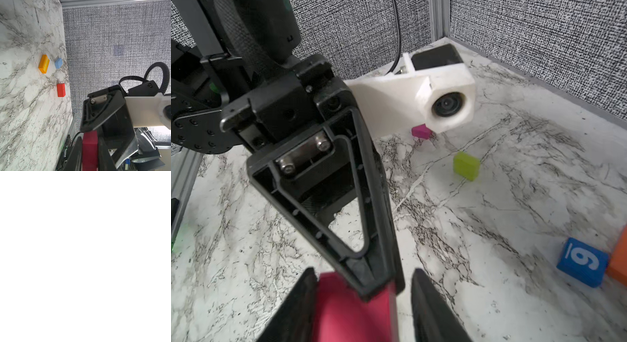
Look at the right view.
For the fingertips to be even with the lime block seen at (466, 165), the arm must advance 203 millimetres.
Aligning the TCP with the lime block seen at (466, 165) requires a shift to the right.
